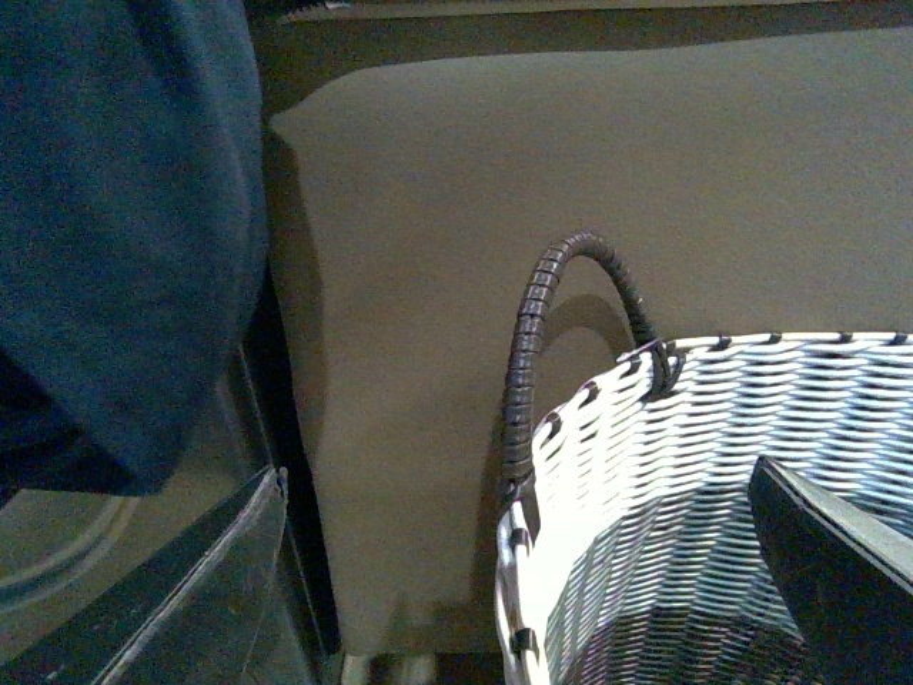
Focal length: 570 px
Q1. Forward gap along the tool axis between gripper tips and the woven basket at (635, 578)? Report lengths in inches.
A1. 7.7

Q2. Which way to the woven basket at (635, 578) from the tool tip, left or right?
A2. right

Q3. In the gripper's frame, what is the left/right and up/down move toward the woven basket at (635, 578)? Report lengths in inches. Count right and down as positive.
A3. (4.8, 11.0)

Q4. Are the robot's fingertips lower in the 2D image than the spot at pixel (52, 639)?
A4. no

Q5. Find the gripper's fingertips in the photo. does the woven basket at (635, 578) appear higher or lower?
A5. lower

